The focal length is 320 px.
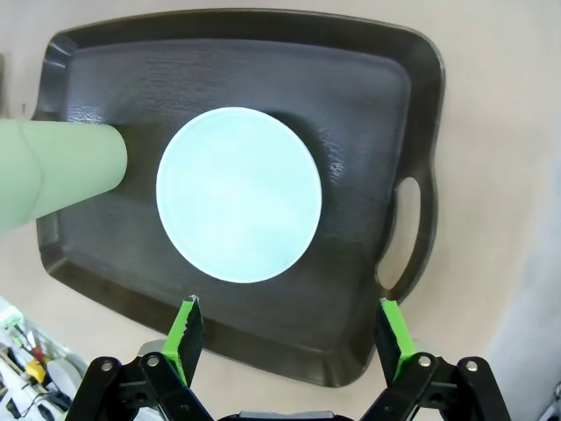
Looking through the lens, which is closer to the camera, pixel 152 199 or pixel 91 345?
pixel 152 199

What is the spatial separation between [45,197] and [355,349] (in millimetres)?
273

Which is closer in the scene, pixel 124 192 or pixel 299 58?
pixel 299 58

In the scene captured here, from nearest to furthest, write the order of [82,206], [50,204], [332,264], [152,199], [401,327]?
[401,327] → [50,204] → [332,264] → [152,199] → [82,206]

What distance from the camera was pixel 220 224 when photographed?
0.209m

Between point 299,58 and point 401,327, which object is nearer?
point 401,327

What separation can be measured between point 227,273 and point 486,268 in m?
0.206

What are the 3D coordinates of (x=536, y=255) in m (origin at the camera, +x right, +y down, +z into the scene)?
(0.216, 0.032, 0.210)

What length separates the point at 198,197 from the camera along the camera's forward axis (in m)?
0.208

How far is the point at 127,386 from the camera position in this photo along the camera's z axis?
0.282 feet

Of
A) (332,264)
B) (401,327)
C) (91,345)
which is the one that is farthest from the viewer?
(91,345)

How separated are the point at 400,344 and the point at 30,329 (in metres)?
0.966

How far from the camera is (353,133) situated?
8.82 inches

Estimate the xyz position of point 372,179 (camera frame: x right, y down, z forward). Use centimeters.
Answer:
(6.5, -2.9, 22.9)

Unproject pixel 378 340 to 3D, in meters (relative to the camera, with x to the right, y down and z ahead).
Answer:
(0.041, 0.053, 0.127)

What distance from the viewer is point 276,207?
198mm

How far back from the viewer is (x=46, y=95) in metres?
0.260

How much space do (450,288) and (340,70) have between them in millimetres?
193

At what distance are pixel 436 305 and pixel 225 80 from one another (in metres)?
0.254

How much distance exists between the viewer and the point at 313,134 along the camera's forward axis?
231 millimetres

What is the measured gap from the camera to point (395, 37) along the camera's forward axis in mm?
183

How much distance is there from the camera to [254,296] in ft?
0.897

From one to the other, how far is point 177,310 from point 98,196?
0.143 meters
